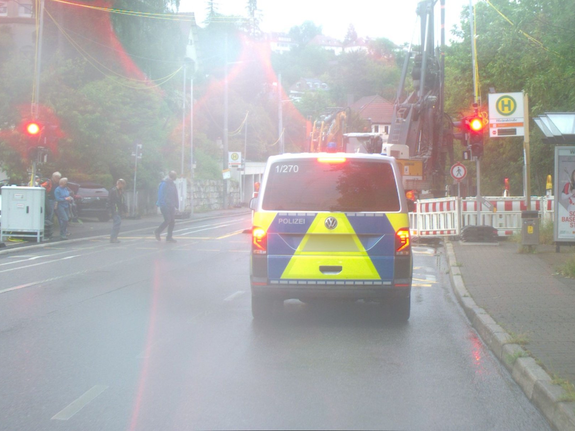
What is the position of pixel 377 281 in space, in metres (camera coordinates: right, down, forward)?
(0.99, 0.72, 13.54)

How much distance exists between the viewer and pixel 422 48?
64.3 metres

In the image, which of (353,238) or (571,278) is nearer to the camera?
(353,238)

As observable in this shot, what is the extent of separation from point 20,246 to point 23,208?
129 inches

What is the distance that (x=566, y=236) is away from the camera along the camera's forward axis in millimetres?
25631

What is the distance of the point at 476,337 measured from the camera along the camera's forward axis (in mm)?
12833

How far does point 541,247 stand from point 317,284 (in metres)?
13.1

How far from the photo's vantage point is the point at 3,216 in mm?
33874

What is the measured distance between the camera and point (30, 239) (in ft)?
96.9

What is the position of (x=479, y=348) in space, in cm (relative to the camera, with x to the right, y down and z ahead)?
(184, 127, 1179)

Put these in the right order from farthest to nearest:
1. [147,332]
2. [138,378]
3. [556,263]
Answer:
1. [556,263]
2. [147,332]
3. [138,378]

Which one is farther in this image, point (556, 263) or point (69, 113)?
point (69, 113)

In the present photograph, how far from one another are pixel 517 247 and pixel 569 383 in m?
19.0

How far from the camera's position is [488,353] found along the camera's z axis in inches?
460

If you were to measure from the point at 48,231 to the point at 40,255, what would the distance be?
225 inches

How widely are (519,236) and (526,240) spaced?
64 cm

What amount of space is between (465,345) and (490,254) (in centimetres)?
1278

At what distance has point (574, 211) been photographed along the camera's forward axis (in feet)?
84.1

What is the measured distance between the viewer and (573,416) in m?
7.53

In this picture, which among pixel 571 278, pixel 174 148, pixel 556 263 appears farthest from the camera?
pixel 174 148

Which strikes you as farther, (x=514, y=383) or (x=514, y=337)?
(x=514, y=337)

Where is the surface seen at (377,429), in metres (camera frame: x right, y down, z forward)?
(0.56, 1.33, 7.71)

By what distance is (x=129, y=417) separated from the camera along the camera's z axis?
26.6ft
